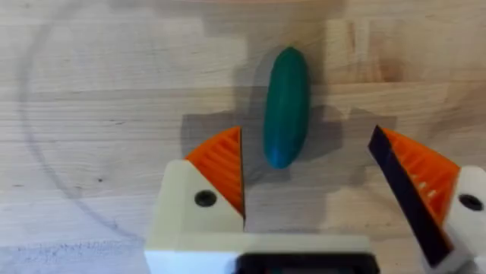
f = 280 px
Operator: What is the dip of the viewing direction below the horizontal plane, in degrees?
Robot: 70
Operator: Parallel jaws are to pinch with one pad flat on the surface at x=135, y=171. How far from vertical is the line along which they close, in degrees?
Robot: 0
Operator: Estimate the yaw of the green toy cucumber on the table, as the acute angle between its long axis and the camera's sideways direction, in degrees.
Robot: 86
